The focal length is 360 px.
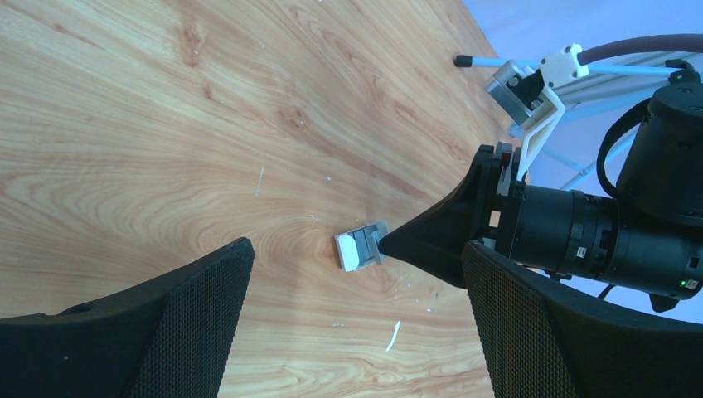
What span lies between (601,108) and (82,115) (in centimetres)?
69.8

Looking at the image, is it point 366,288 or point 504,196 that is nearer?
point 504,196

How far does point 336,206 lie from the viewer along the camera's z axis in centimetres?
30.7

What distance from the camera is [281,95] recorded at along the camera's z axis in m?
0.279

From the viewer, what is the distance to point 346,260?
0.286 m

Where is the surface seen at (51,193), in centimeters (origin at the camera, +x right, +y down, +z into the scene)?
(-14.0, -0.4, 16.1)

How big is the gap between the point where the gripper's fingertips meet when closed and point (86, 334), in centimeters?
10.1

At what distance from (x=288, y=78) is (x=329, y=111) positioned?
0.048m

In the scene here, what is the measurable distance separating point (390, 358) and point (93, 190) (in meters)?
0.269

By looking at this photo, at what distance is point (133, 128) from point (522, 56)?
838 mm

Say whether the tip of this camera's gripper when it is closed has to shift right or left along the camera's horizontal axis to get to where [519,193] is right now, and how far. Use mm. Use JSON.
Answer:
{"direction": "right", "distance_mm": 99}

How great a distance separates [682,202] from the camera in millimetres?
185

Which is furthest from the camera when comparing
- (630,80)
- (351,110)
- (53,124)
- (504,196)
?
(630,80)

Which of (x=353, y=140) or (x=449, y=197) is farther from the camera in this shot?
(x=353, y=140)

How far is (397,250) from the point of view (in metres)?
0.299

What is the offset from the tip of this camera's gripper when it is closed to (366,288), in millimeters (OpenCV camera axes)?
(9, 58, 170)

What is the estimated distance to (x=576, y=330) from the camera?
0.071 m

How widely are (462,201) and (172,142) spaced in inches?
7.48

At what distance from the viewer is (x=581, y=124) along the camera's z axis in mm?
839

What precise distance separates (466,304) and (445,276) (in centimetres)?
22.1

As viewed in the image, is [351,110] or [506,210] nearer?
[506,210]

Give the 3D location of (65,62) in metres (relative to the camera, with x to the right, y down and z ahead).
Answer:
(-0.143, -0.069, 0.174)

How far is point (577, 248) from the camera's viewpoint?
222 millimetres

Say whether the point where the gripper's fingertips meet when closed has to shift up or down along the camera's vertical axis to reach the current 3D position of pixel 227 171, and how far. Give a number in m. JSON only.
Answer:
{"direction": "up", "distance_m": 0.039}

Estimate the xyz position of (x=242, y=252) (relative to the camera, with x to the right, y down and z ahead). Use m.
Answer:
(-0.044, 0.019, 0.136)

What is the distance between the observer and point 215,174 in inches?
8.87

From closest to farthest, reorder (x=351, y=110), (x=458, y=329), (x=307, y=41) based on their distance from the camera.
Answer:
1. (x=307, y=41)
2. (x=351, y=110)
3. (x=458, y=329)
